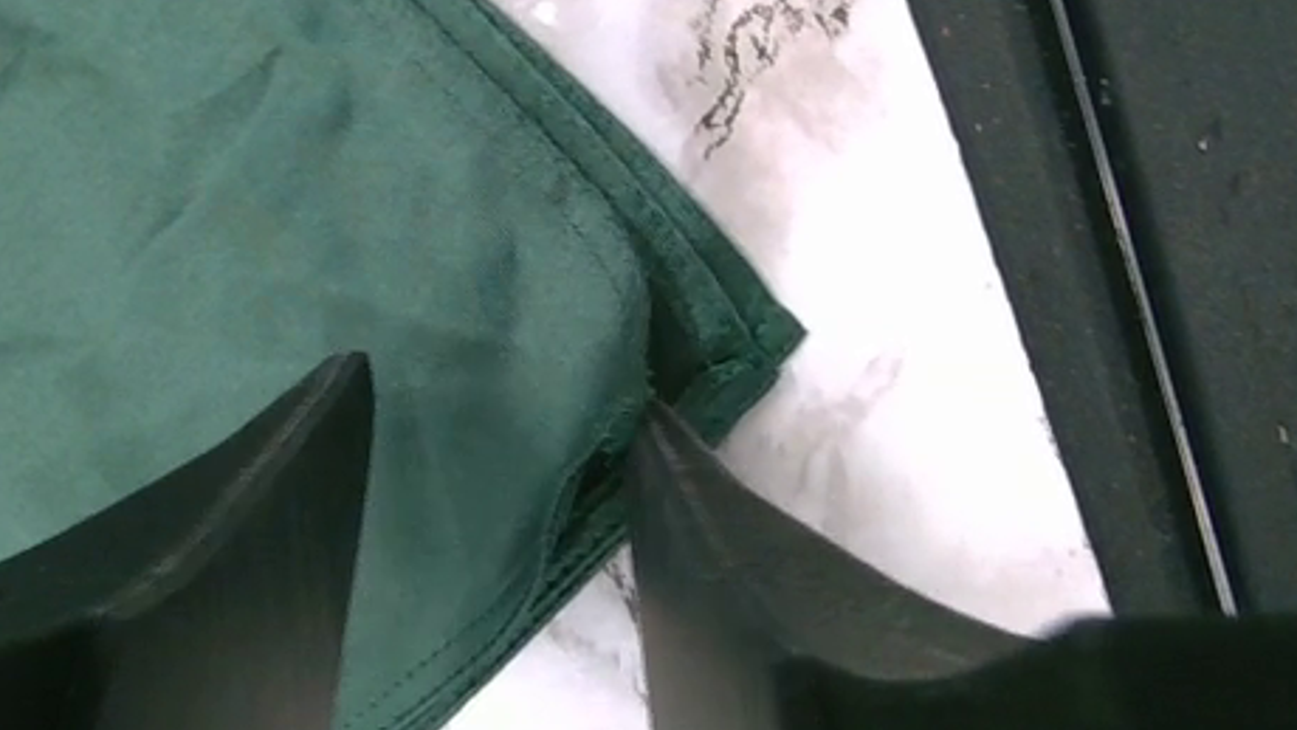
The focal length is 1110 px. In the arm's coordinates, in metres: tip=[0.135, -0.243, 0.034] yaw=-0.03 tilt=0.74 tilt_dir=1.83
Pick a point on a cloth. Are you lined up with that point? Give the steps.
Cloth: at (54, 111)
Spot straight below the gripper: (520, 389)
Offset right in the picture: about -0.076 m
Offset up in the picture: about 0.042 m
Picture right, in the arm's axes = (cos(yaw), sin(yaw)) = (cos(-0.03), sin(-0.03)) = (1.000, -0.030)
Picture up, in the arm's axes = (-sin(yaw), cos(yaw)) = (0.030, 1.000)
Move = offset right * picture right + offset up * picture up = -0.076 * (1.000, -0.030) + 0.042 * (0.030, 1.000) = (-0.075, 0.044) m
Goal = tip + move = (0.135, -0.243) + (-0.075, 0.044) = (0.060, -0.199) m
Distance to move = sqrt((-0.075)^2 + 0.044^2) = 0.087 m
Lined up (within 0.02 m)? 0.087 >= 0.02, so no
